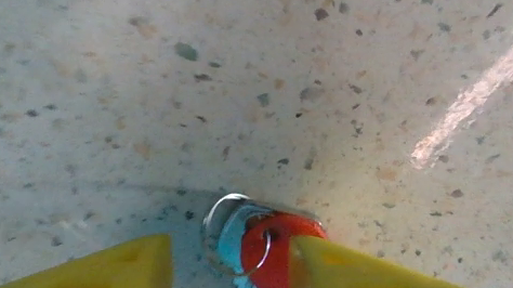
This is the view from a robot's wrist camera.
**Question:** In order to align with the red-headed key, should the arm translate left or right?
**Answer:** right

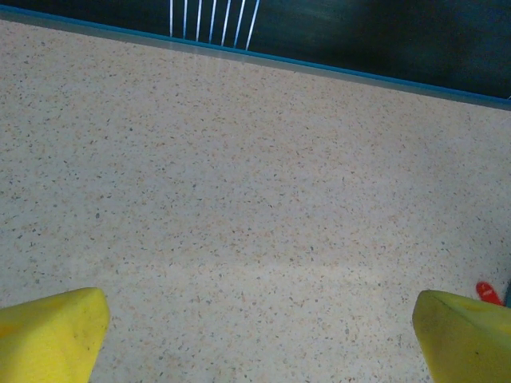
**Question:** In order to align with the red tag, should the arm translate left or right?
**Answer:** right

